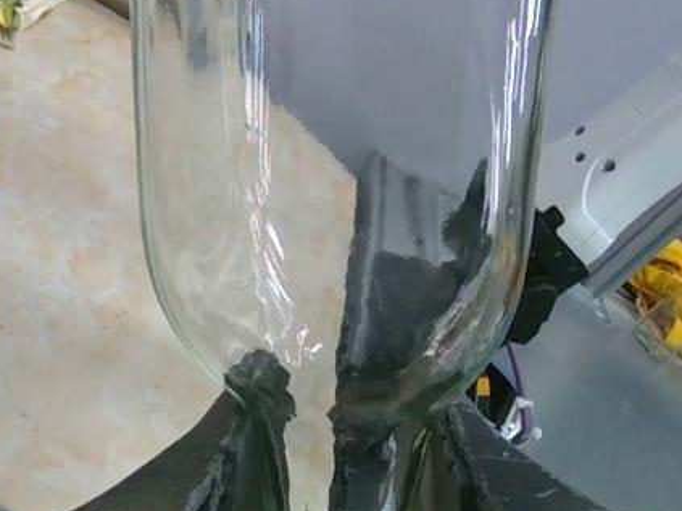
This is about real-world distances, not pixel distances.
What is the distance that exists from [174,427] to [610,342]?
56.0 cm

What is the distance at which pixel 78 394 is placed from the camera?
334mm

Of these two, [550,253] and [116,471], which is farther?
[550,253]

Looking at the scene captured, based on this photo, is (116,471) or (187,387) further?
(187,387)

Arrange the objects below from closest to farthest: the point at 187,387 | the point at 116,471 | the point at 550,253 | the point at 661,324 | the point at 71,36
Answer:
the point at 116,471
the point at 187,387
the point at 550,253
the point at 71,36
the point at 661,324

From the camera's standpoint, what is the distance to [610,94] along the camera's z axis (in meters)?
0.714

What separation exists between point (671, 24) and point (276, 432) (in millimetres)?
694

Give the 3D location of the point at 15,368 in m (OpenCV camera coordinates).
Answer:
(-0.153, 0.053, 0.325)

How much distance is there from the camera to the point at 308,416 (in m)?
0.110

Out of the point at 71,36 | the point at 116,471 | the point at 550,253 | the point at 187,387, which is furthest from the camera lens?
the point at 71,36

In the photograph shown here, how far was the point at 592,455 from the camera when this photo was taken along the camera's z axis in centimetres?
57.1

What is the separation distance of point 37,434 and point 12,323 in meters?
0.064

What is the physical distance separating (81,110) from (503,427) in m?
0.384

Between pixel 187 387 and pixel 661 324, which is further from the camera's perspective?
pixel 661 324

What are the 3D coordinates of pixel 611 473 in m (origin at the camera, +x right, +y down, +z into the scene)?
(0.227, 0.182, 0.569)

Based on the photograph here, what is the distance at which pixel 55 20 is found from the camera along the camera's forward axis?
565 mm

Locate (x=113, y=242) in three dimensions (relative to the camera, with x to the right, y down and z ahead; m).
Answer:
(-0.138, -0.007, 0.424)

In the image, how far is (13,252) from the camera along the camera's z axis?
1.228ft

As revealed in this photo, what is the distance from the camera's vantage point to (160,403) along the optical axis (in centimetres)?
35.8

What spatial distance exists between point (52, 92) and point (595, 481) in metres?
0.503

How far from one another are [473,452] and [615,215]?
1.157 feet

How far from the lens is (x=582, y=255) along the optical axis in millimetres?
423

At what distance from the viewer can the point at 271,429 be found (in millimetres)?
106
